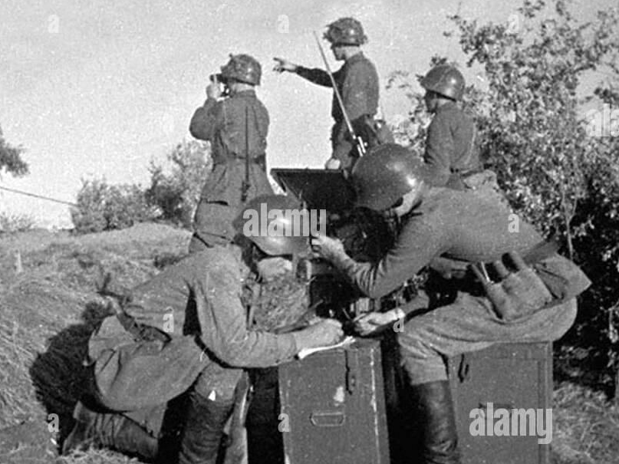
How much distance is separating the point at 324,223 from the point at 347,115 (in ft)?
5.48

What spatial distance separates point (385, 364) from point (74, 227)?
13.3 m

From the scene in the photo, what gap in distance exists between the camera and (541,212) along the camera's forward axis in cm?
740

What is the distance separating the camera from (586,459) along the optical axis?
5726 mm

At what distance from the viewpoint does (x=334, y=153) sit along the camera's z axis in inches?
321

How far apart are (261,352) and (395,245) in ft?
2.93

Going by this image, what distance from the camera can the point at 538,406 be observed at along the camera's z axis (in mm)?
5223

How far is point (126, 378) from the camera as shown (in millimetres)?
5394

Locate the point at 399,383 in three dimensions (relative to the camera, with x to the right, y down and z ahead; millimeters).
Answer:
(481, 810, 5333)

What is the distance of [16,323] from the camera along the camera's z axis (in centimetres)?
769

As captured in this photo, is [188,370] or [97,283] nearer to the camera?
[188,370]

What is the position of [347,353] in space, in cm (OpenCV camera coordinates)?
(19, 63, 515)

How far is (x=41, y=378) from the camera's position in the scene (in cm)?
726

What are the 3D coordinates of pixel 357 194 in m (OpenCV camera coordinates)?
(0.26, -0.20, 5.38)

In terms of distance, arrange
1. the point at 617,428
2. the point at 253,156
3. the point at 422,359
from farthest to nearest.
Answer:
the point at 253,156 > the point at 617,428 > the point at 422,359

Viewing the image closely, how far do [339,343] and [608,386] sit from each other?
2.68m

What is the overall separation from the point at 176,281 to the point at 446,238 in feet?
4.80

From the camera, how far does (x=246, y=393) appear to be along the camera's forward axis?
5563 mm

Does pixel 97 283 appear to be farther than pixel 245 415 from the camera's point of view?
Yes

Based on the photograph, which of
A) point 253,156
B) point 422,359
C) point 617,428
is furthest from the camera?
point 253,156

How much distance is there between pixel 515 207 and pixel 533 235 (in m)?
2.15

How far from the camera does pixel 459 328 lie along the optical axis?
17.0 ft
